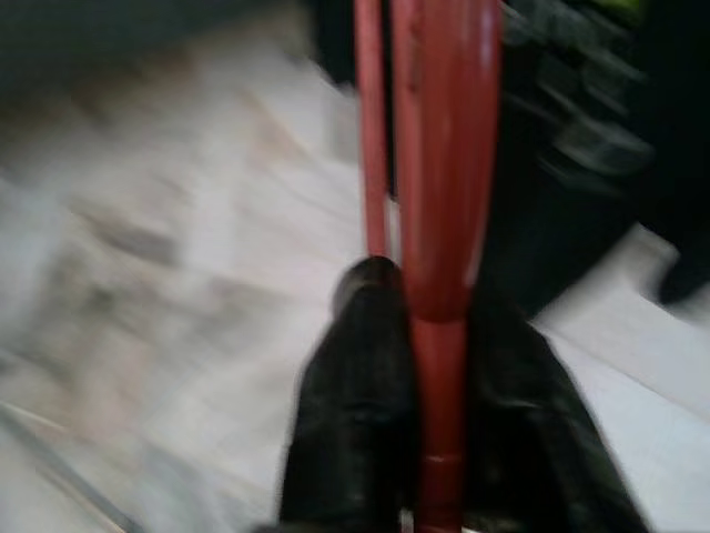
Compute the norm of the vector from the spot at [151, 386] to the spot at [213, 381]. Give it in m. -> Roughly 0.119 metres
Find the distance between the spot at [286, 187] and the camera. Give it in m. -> Roughly 0.921 metres
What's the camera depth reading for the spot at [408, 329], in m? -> Roughly 0.065 metres
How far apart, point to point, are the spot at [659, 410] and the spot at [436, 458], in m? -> Roughly 0.753 metres
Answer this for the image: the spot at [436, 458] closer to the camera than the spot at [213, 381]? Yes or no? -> Yes
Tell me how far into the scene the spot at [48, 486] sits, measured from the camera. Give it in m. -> Roughly 0.773 metres
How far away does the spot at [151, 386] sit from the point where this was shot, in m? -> Roughly 0.802 metres
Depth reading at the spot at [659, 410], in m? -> Roughly 0.648 metres
